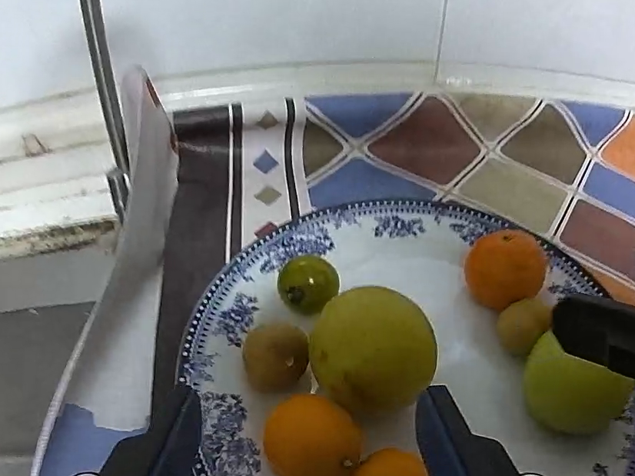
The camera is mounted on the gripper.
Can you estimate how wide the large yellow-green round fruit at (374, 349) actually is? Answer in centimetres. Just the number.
4.5
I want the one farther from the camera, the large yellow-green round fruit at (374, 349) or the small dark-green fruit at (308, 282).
small dark-green fruit
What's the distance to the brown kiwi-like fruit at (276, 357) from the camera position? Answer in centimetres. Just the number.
17.6
